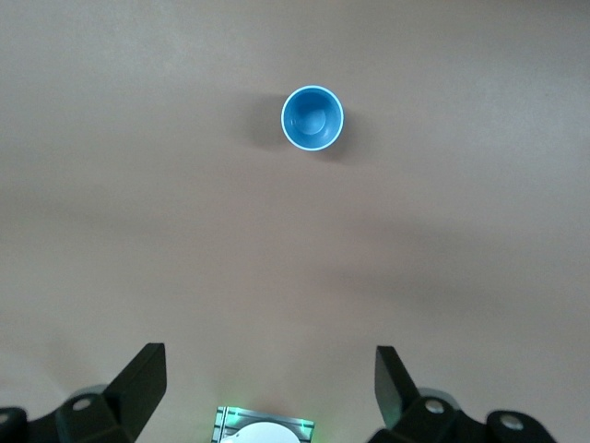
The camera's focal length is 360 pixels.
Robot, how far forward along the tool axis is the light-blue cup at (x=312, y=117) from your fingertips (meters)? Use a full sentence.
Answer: In the pointing direction, the distance still to close between the jaws and the light-blue cup at (x=312, y=117) is 0.405 m.
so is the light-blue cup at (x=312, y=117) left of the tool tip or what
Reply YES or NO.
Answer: NO
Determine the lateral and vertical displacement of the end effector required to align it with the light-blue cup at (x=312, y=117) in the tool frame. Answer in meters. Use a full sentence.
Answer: Aligning the claw with the light-blue cup at (x=312, y=117) in the gripper's frame takes 0.037 m to the right and 0.175 m up.
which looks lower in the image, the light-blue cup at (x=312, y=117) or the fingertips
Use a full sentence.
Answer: The fingertips are lower in the image.
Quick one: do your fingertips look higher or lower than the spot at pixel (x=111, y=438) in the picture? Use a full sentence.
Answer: In the picture, the fingertips appear higher than the spot at pixel (x=111, y=438).
